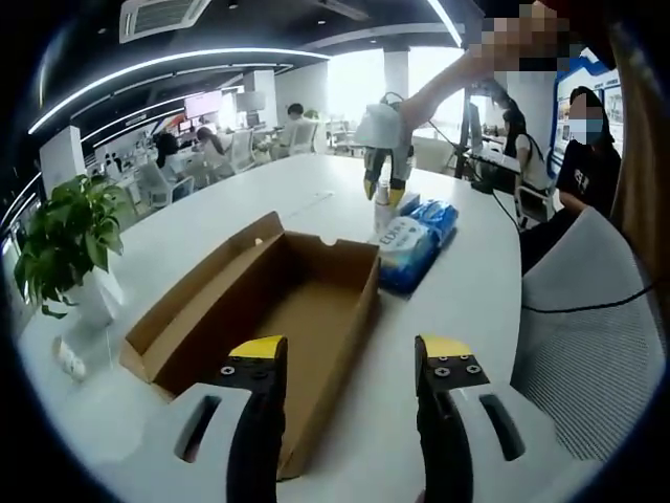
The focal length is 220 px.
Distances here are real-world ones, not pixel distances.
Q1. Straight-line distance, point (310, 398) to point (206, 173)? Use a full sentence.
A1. The straight-line distance between point (310, 398) and point (206, 173) is 279.4 centimetres.

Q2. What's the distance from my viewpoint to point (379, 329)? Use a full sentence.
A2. Point (379, 329) appears at a camera distance of 28.7 centimetres.

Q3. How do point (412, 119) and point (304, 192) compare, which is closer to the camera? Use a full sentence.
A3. Comparing how far point (412, 119) and point (304, 192) are from the camera, the nearer is point (412, 119).

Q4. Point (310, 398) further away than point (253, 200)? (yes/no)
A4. No

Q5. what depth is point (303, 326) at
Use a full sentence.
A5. The distance between the lens and point (303, 326) is 28.8 centimetres.

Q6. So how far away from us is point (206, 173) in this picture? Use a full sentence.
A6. Point (206, 173) lies at roughly 222.5 centimetres from the camera.

